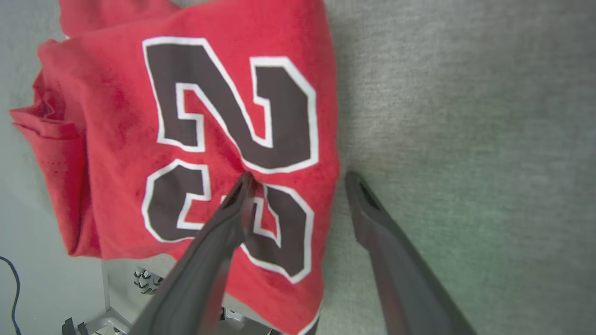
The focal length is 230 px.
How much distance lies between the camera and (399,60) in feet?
0.272

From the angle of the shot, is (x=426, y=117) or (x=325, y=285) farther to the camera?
(x=325, y=285)

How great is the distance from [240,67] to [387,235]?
0.076m

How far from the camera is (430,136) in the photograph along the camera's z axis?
0.083 metres

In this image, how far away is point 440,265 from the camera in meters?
0.092

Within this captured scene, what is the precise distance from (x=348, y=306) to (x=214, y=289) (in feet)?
0.267

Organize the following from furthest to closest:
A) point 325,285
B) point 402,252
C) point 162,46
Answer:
point 325,285 > point 162,46 > point 402,252

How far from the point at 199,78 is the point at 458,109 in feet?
0.320

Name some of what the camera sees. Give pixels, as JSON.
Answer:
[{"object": "red garment", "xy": [196, 139]}]

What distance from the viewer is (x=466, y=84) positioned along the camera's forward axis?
0.076 metres

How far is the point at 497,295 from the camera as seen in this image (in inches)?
3.37

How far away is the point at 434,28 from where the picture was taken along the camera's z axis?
0.077 metres

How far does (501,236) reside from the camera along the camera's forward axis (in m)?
0.081

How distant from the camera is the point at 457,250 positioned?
88 millimetres

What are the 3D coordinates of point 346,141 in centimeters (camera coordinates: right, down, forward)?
(2.1, -1.0, 9.6)

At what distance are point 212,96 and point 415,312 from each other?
0.098 m

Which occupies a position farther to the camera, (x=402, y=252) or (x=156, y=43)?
(x=156, y=43)

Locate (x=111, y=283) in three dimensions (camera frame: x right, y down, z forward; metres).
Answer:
(-0.807, 0.516, 0.963)
